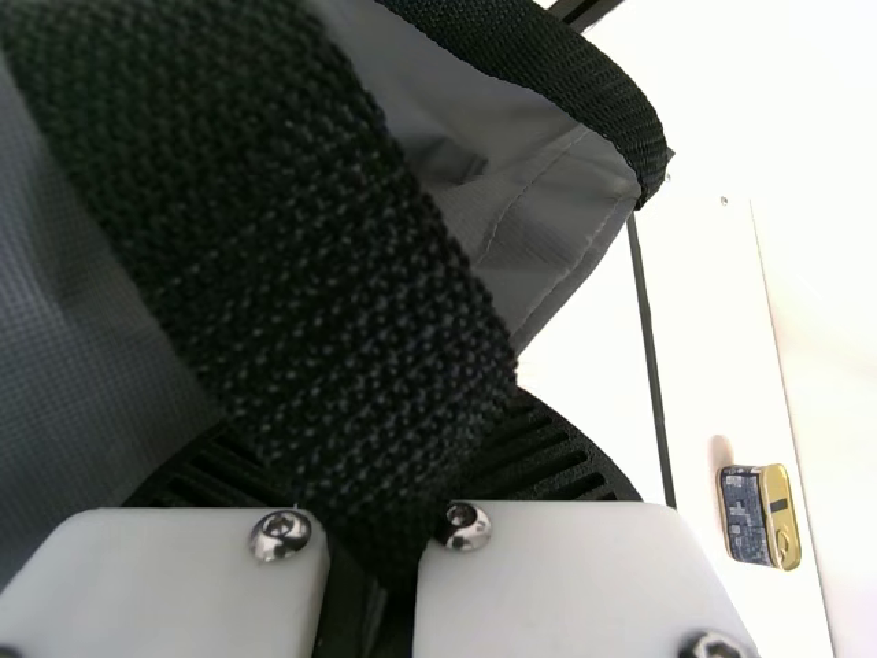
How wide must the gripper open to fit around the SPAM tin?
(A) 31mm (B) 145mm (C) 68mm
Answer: (C)
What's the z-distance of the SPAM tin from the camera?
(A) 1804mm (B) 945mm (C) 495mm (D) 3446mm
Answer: (C)
